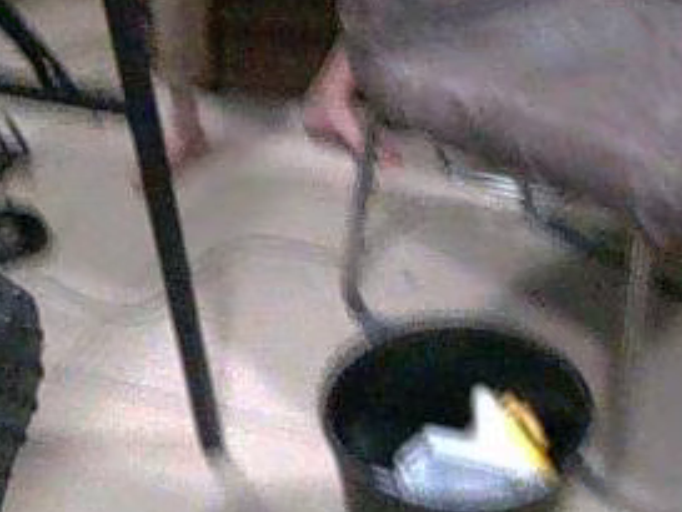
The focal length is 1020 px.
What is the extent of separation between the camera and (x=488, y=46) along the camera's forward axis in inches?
45.57

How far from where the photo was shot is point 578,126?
97.8 cm

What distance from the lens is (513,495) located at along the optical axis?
2.790ft

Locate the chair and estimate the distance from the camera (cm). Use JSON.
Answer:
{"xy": [553, 23], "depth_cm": 119.8}

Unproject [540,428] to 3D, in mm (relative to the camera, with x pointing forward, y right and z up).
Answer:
(980, 190, -165)

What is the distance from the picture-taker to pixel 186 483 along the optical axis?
117.1 centimetres

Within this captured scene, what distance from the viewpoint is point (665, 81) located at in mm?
1041

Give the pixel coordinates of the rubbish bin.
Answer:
(455, 485)

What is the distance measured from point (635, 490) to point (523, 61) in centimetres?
48.4

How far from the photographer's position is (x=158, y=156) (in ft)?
3.229

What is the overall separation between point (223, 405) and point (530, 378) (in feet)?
1.454

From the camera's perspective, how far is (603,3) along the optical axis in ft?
4.054

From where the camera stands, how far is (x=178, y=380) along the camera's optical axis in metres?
1.317

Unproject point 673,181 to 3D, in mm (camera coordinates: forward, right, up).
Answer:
(913, 295, 67)
